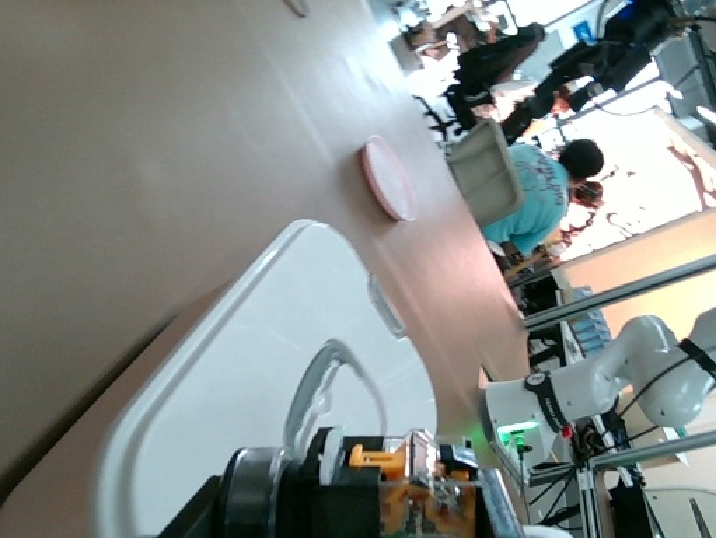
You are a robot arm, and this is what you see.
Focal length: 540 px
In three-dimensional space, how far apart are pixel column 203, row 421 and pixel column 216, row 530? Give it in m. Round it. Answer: The distance is about 0.15 m.
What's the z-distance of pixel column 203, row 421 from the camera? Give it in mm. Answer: Roughly 278 mm.
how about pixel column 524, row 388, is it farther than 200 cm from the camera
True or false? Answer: false
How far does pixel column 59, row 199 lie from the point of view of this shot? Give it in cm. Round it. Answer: Pixel column 59, row 199 sits about 44 cm away.
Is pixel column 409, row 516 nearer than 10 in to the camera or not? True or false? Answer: true
